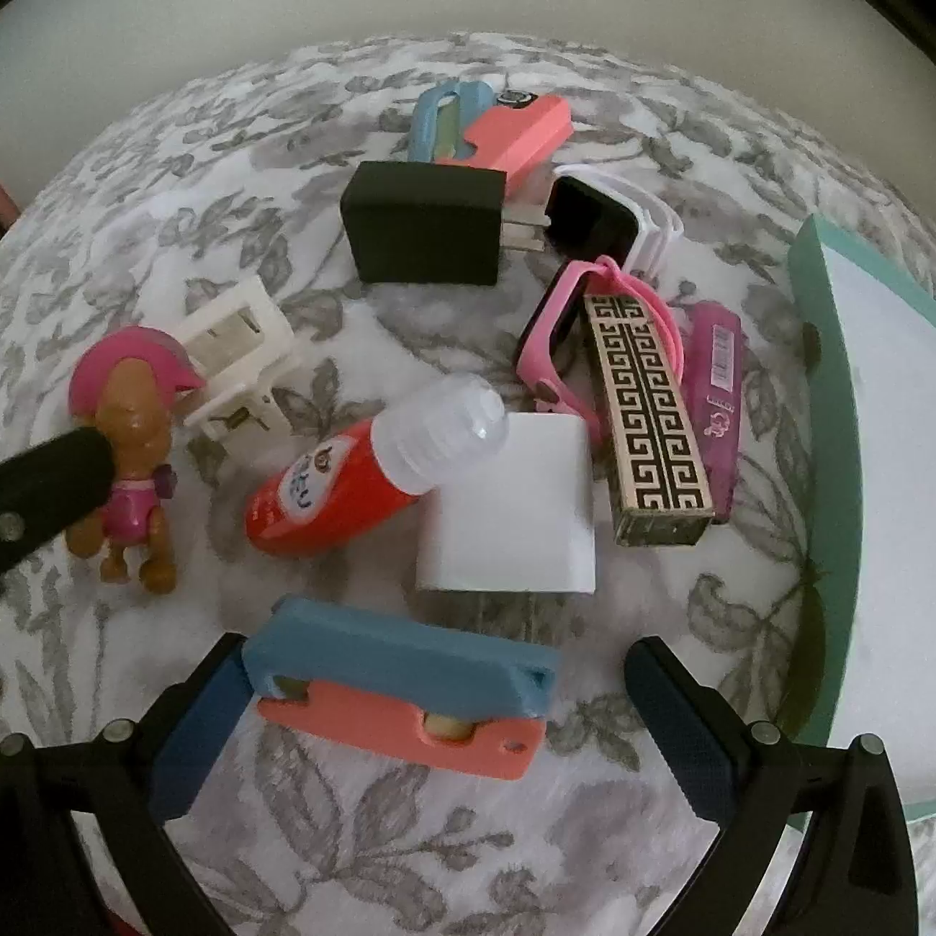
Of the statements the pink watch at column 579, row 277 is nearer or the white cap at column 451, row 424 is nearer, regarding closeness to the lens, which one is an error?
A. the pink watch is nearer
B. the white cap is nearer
A
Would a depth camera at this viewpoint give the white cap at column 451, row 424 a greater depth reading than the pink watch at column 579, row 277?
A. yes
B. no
B
